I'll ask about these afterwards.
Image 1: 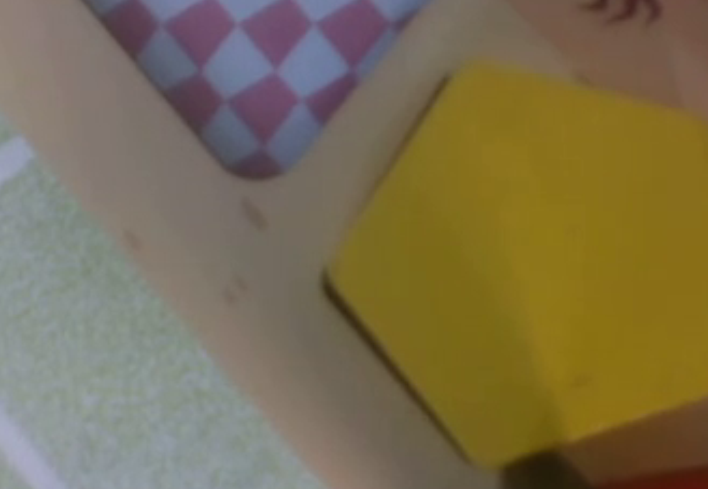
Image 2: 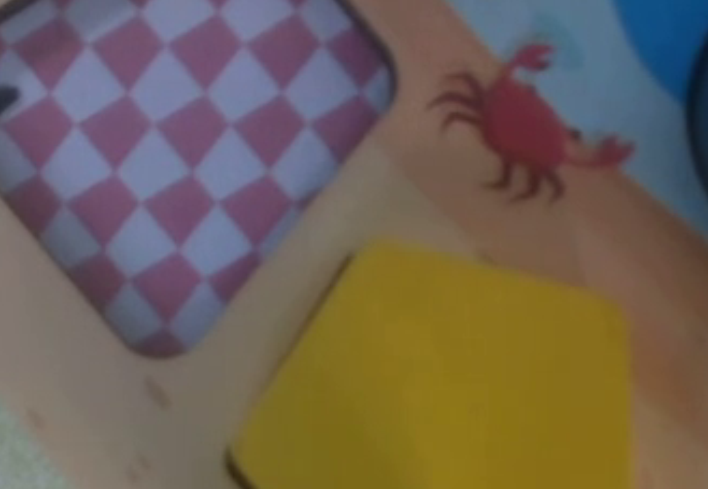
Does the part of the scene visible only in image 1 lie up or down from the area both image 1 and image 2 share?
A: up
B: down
B

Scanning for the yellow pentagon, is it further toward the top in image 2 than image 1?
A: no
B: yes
A

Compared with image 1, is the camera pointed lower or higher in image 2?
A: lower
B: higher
B

